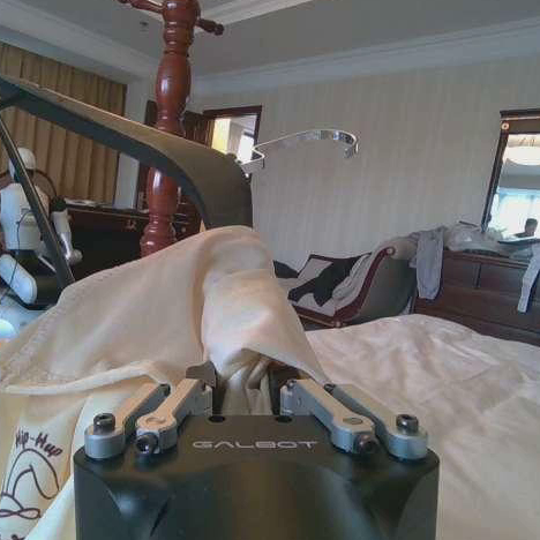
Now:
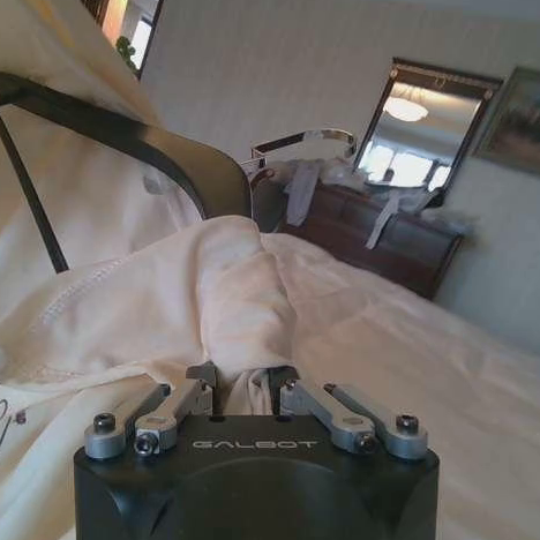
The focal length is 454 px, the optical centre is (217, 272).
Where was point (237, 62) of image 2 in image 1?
[337, 153]
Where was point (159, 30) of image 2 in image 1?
[260, 138]
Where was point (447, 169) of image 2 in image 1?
out of view
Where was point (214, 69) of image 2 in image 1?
[316, 164]
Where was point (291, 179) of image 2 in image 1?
[415, 252]
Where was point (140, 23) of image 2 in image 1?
[242, 138]
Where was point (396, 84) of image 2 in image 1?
[511, 136]
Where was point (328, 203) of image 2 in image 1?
[461, 271]
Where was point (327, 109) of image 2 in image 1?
[438, 176]
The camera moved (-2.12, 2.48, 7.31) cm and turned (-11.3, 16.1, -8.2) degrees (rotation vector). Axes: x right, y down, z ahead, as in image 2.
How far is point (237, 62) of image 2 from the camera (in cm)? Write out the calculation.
Match in image 1: (337, 153)
Lens distortion: small
With the camera's turn undone = (337, 153) rotated by (11.3, -16.1, 8.2) degrees = (233, 68)
Shift in y = 68 − 62 = 6 px, too small to triangulate
Estimated depth ≈ 396.3 cm
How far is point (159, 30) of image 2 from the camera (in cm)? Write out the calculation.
Match in image 1: (260, 138)
Lens distortion: small
With the camera's turn undone = (260, 138) rotated by (11.3, -16.1, 8.2) degrees = (157, 30)
Shift in x = 157 − 159 = -2 px, too small to triangulate
Estimated depth ≈ 435.9 cm
